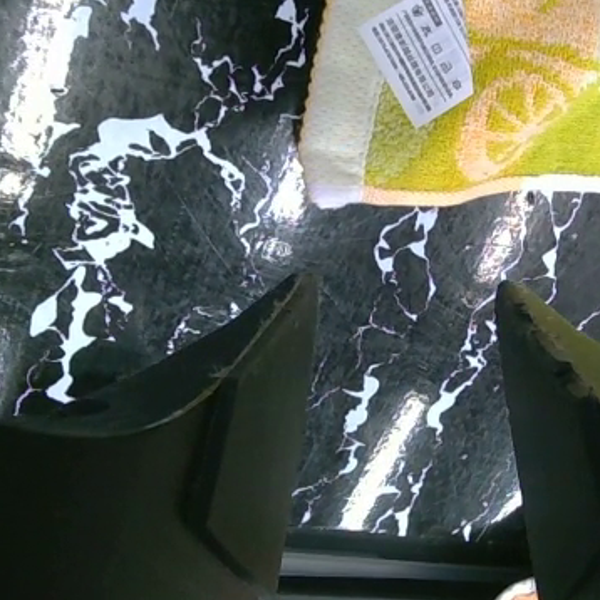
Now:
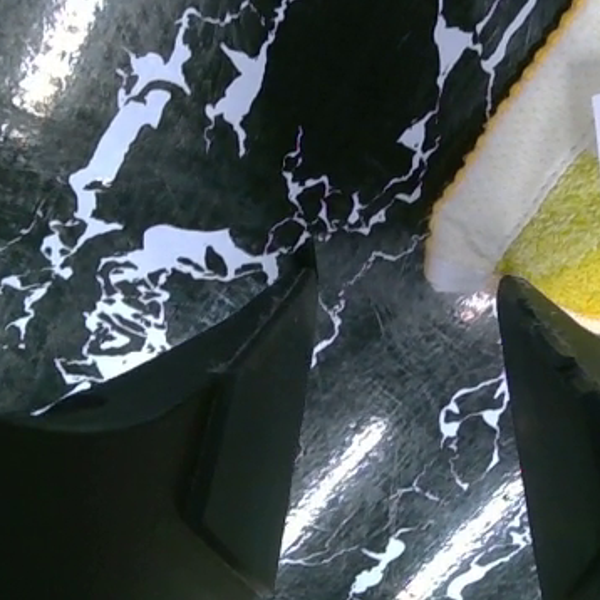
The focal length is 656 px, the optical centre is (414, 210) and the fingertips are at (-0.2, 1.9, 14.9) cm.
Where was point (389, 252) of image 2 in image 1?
[293, 112]
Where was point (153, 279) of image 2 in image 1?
[113, 166]
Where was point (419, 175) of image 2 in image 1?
[300, 42]
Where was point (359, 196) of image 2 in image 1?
[258, 69]
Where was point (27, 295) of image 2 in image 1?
[19, 196]
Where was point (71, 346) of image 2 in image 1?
[62, 235]
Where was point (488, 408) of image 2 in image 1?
[413, 240]
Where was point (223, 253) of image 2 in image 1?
[163, 135]
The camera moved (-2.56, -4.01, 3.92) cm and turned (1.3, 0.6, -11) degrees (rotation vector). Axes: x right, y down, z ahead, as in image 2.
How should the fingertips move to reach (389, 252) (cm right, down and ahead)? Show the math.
In image 1: (293, 112)
Lens distortion: small
Corrected for the turn = (293, 112) rotated by (-1.3, -0.6, 11) degrees = (306, 105)
Disparity in y = 105 - 252 = -147 px
Pixels from centre = 105 - 210 = -105 px
Depth = (focal length · move down - pixels from centre · move ahead) / disparity = (656 · (-4.01) - (-105) · 3.92) / (-147) = (-2630.56 - (-411.6)) / (-147) = -2218.96 / (-147) = 15.1 cm
Right of the camera = (x - centre x) · depth / focal length = (389 - 414) · 15.1 / 656 = -0.6 cm
Down from the camera = (y - centre y) · depth / focal length = (252 - 210) · 15.1 / 656 = 1.0 cm
Offset = (right, down, depth) - fingertips = (-0.6, 1.0, 15.1) - (-0.2, 1.9, 14.9) = (-0.4, -0.9, 0.2) cm
Between the fingers? maybe
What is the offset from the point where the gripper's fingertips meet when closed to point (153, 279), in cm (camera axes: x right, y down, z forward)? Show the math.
In image 1: (113, 166)
Lens distortion: small
Corrected for the turn = (113, 166) rotated by (-1.3, -0.6, 11) degrees = (118, 123)
Disparity in y = 123 - 279 = -156 px
Pixels from centre = 123 - 210 = -87 px
Depth = (focal length · move down - pixels from centre · move ahead) / disparity = (656 · (-4.01) - (-87) · 3.92) / (-156) = (-2630.56 - (-341.04)) / (-156) = -2289.52 / (-156) = 14.7 cm
Right of the camera = (x - centre x) · depth / focal length = (153 - 414) · 14.7 / 656 = -5.8 cm
Down from the camera = (y - centre y) · depth / focal length = (279 - 210) · 14.7 / 656 = 1.5 cm
Offset = (right, down, depth) - fingertips = (-5.8, 1.5, 14.7) - (-0.2, 1.9, 14.9) = (-5.6, -0.4, -0.2) cm
Between the fingers? no
